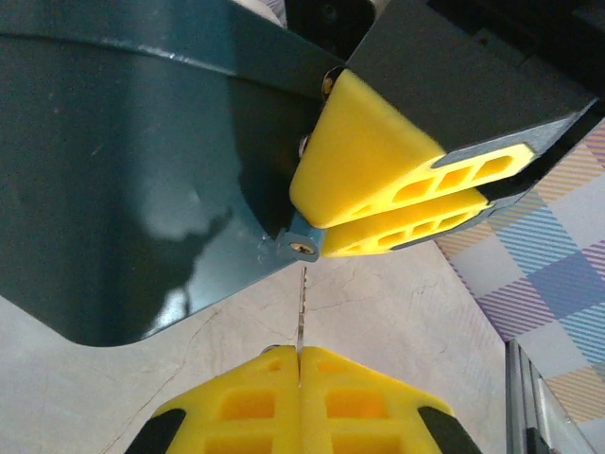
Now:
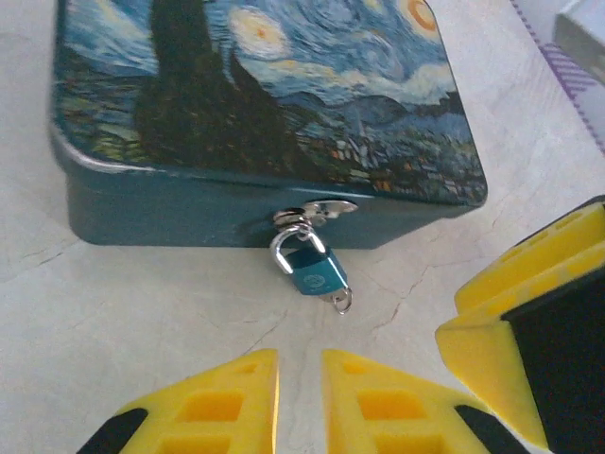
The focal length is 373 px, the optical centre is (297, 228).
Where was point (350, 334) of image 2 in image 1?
hidden
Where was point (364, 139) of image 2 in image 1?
hidden
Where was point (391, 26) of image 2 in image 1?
hidden
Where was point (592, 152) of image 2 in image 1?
hidden
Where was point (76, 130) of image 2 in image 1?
out of view
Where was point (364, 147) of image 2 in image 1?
hidden
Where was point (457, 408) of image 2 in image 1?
on the gripper
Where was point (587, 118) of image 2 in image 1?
hidden
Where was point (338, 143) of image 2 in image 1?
hidden
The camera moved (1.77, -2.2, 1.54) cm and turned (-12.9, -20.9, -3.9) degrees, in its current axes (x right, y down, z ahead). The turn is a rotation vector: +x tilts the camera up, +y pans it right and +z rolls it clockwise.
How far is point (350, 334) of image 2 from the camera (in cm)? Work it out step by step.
Match in image 1: hidden, so can't triangulate
Estimated depth ~ 19.8 cm
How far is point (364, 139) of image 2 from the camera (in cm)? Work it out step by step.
Match in image 1: hidden, so can't triangulate
Estimated depth ~ 14.1 cm
